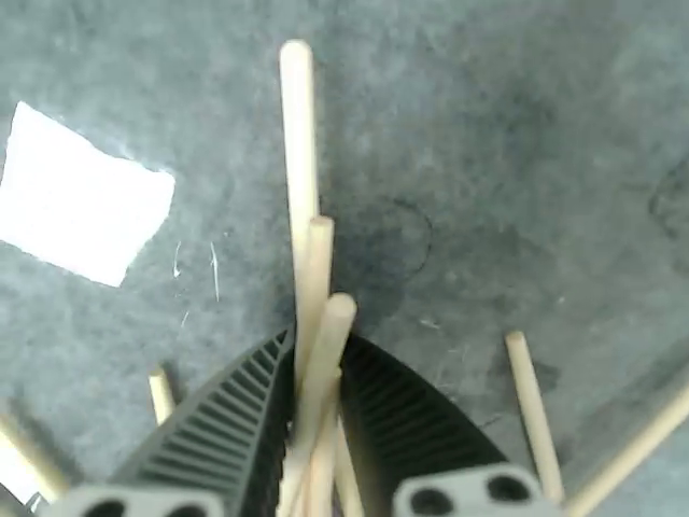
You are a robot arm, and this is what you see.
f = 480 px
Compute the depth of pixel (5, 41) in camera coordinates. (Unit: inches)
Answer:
3.6 inches
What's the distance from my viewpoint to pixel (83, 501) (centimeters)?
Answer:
7.1 centimeters
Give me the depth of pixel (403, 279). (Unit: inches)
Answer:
4.6 inches
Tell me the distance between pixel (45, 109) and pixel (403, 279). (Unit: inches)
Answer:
3.3 inches
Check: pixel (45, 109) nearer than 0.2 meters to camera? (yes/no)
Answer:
yes
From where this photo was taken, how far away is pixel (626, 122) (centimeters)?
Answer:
10.5 centimeters
